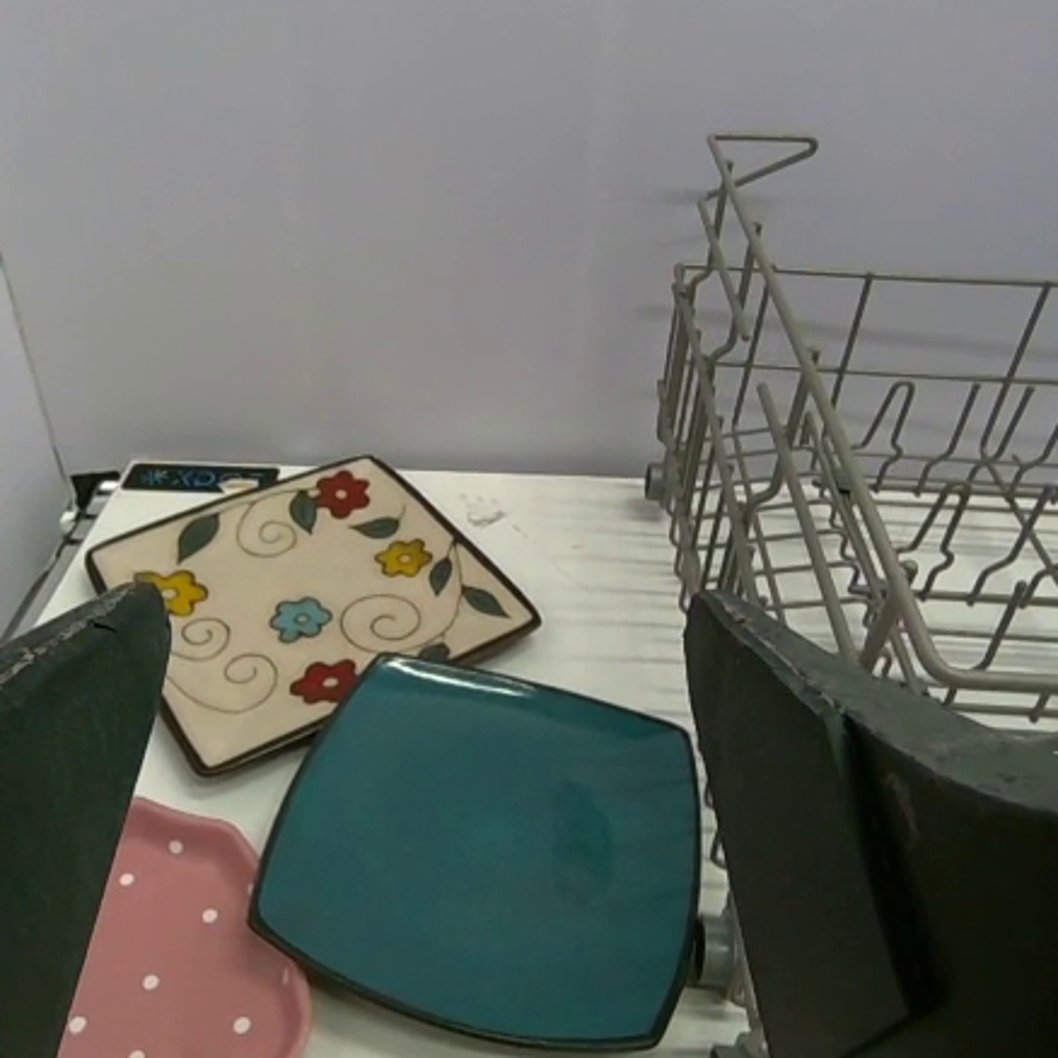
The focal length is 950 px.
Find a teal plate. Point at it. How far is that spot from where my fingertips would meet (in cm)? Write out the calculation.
Where the fingertips would meet: pixel (421, 609), depth ≈ 14.9 cm
Teal plate: pixel (481, 865), depth ≈ 41.8 cm
Forward = object depth - fingertip depth = 41.8 - 14.9 = 26.9 cm
Right of the fingertips ≈ 1.7 cm
Down from the fingertips ≈ 14.4 cm
Distance = √(forward² + right² + down²) = √(26.9² + 1.7² + 14.4²) = 30.6 cm
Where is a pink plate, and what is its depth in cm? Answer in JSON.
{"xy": [179, 989], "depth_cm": 38.1}
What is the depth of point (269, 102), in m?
0.553
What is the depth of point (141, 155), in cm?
57.1
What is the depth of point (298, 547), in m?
0.615
